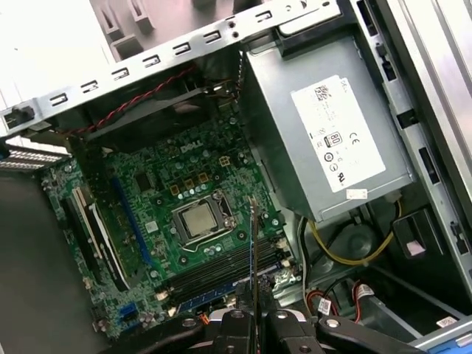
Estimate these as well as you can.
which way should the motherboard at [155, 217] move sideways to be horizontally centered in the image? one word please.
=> right
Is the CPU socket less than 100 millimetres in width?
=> Yes
